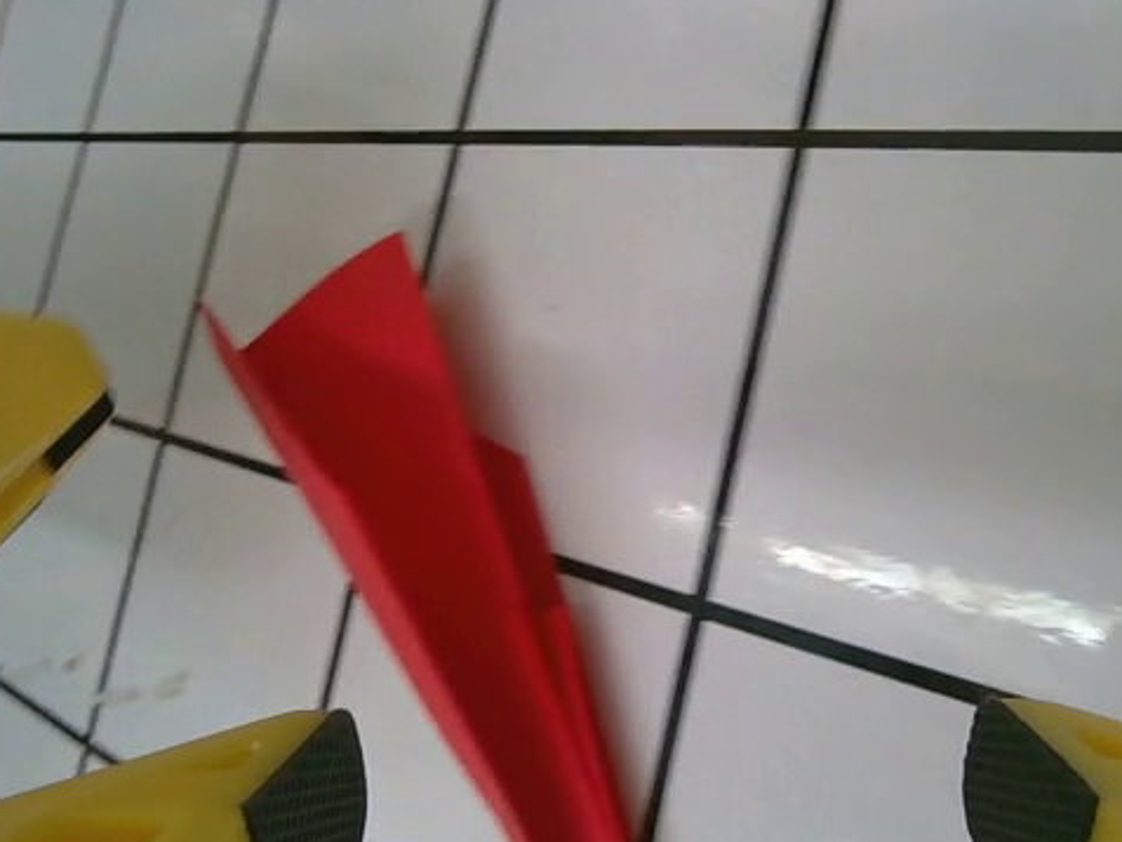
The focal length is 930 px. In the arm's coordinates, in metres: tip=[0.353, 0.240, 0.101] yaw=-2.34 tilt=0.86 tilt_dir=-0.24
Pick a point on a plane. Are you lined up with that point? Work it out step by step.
Plane: pixel (445, 591)
Where the gripper would land if lowered vertically: (914, 704)
Offset right in the image ≈ -0.098 m
Offset up in the image ≈ 0.024 m
Image right, in the arm's axes = (cos(yaw), sin(yaw)) = (cos(-2.34), sin(-2.34)) = (-0.696, -0.718)
Image up, in the arm's axes = (-sin(yaw), cos(yaw)) = (0.718, -0.696)
Move = offset right × image right + offset up × image up = -0.098 × (-0.696, -0.718) + 0.024 × (0.718, -0.696) = (0.085, 0.054) m
Goal = tip + move = (0.353, 0.240) + (0.085, 0.054) = (0.438, 0.294) m
Distance to move = √(0.085² + 0.054²) = 0.101 m
Lined up (within 0.02 m)? 0.101 ≥ 0.02, so no
